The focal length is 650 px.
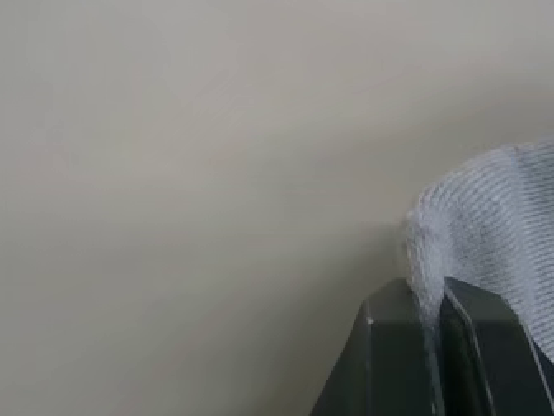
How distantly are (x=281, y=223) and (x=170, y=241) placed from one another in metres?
0.02

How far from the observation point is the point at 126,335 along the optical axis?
9.5cm

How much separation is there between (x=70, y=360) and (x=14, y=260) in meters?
0.02

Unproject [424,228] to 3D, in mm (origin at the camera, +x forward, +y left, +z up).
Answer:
(90, -21, -3)

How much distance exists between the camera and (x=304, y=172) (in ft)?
0.40

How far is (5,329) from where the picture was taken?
0.09 meters

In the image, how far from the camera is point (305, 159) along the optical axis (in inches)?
4.83

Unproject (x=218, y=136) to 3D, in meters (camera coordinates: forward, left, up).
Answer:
(0.117, 0.010, 0.012)

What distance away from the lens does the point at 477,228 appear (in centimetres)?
9.8

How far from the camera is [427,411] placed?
0.06 meters

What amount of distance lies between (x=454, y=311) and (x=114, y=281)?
0.05 m

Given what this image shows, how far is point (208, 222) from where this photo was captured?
0.11m

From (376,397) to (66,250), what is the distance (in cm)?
5.4

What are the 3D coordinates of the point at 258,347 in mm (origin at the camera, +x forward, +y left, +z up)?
(102, 3, -22)

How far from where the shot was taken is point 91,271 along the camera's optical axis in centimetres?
9.7

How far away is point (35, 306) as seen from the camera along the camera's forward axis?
0.09 meters
